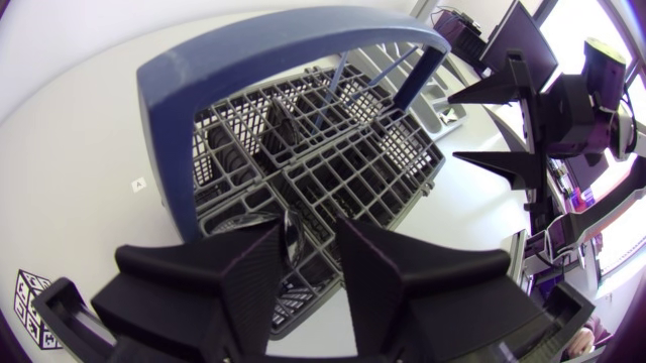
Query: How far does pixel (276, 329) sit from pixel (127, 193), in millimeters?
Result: 224 millimeters
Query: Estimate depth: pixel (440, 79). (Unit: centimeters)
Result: 53.9 centimeters
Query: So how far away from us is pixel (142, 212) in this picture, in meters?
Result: 0.193 meters
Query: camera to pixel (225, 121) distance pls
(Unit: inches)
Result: 5.8 inches
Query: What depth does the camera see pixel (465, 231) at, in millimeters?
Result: 324 millimeters
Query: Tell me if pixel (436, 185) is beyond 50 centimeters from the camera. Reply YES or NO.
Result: NO
